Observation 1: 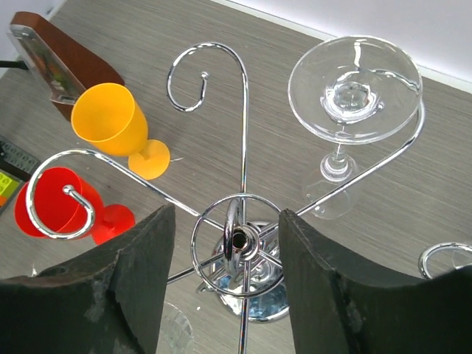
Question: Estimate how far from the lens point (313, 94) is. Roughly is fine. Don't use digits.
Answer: Eighteen centimetres.

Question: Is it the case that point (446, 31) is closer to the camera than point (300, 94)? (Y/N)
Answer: N.

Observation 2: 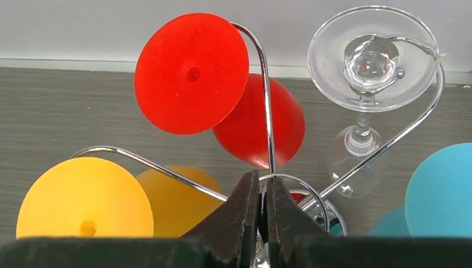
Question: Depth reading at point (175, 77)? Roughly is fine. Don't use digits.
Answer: Twenty-one centimetres.

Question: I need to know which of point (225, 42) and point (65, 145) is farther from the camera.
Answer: Point (65, 145).

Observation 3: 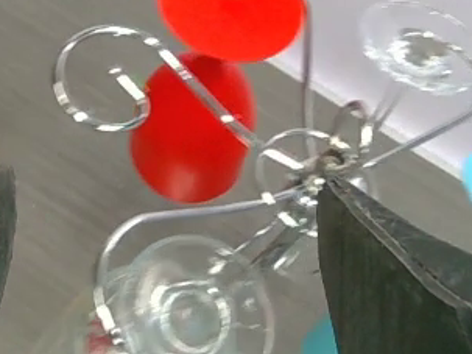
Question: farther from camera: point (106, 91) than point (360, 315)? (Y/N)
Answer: Y.

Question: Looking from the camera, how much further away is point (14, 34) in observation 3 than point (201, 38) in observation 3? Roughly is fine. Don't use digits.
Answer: Thirty-eight centimetres.

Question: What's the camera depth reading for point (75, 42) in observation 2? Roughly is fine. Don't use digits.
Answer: Sixty-one centimetres.

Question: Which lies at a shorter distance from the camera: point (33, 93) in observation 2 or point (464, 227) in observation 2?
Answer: Point (464, 227) in observation 2.

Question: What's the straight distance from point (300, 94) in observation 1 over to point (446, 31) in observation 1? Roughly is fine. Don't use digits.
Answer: Forty-seven centimetres.

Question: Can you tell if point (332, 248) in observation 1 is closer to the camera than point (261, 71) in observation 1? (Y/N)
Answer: Y.

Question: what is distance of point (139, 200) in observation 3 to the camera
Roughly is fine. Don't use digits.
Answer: Sixty-five centimetres.

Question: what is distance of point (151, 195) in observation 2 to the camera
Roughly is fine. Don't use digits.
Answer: Nineteen centimetres.

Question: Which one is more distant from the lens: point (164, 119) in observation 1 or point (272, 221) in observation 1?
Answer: Point (164, 119) in observation 1.

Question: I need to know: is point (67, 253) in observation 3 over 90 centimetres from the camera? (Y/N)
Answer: N.

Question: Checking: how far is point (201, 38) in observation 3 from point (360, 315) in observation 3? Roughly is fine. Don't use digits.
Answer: Twenty-three centimetres.

